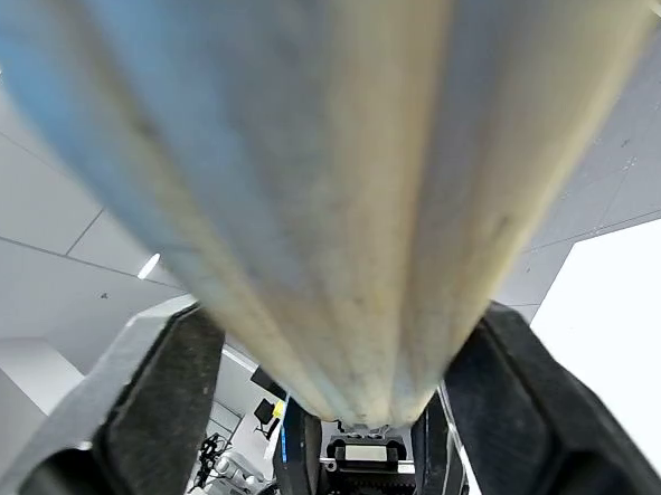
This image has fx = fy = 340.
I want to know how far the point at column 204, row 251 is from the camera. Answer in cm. 5.2cm
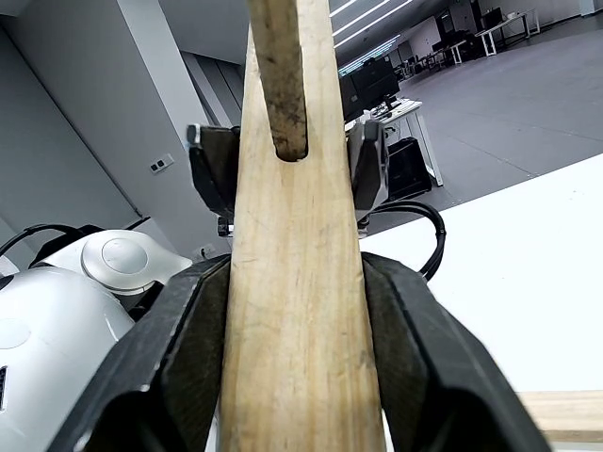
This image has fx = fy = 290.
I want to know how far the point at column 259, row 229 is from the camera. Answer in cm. 9.2cm
